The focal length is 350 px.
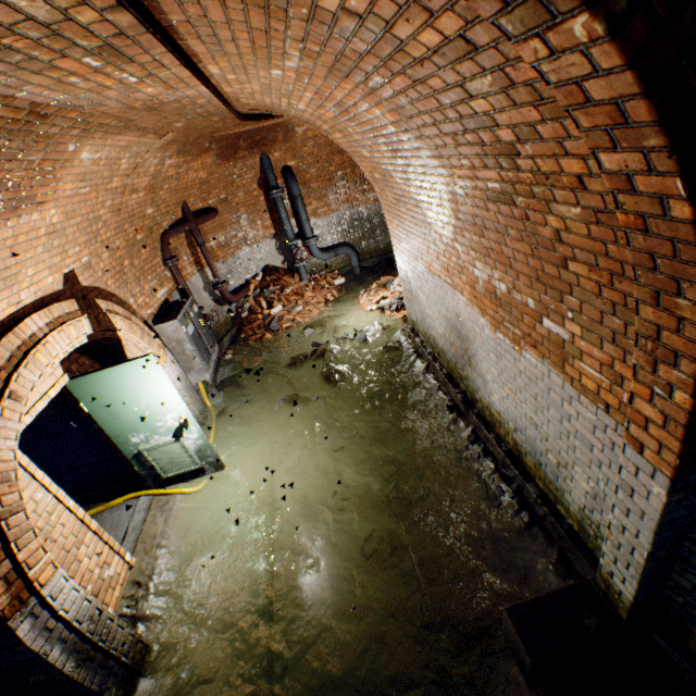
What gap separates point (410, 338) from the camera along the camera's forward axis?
6867mm

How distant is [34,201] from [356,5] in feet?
11.2

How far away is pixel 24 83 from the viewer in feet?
5.25

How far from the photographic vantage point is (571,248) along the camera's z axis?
1.89 meters

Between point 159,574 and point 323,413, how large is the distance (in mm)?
3085

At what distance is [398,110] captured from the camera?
2266 mm

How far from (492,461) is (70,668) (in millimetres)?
4330

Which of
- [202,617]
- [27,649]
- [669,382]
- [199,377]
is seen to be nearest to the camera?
[669,382]

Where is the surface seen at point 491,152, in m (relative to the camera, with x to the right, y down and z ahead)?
(0.77, -1.06, 1.88)

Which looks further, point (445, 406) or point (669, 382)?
point (445, 406)

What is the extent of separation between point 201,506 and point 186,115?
16.0 feet

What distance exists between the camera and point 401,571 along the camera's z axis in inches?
151

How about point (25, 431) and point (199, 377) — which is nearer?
point (25, 431)

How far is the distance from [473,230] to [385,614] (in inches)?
152

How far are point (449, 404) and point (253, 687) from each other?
3.87 metres

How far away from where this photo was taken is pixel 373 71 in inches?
72.8

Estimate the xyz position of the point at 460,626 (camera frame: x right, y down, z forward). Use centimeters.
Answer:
(105, 259, 323)

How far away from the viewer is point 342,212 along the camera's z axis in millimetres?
10344

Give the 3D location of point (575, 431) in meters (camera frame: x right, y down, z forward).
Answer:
(1.73, 0.63, 2.64)

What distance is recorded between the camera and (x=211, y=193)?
26.5 feet

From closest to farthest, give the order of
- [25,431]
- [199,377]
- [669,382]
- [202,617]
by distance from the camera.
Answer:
[669,382] < [202,617] < [25,431] < [199,377]

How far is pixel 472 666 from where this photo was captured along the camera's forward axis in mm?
2984

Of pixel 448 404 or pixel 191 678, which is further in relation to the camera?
pixel 448 404
